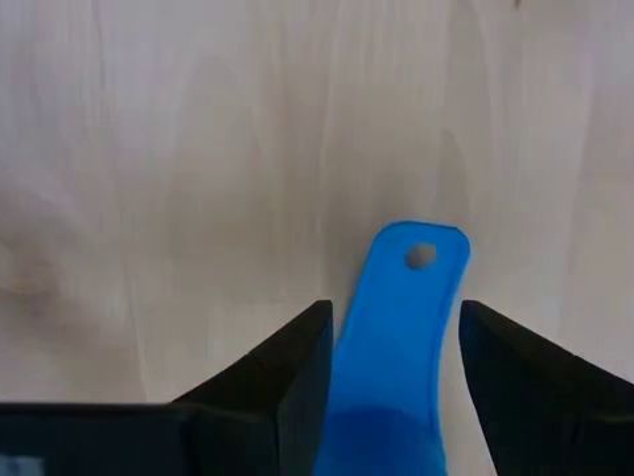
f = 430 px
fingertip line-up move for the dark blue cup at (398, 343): 0.4 centimeters right, 2.4 centimeters down
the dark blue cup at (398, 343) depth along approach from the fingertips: 2.5 centimeters
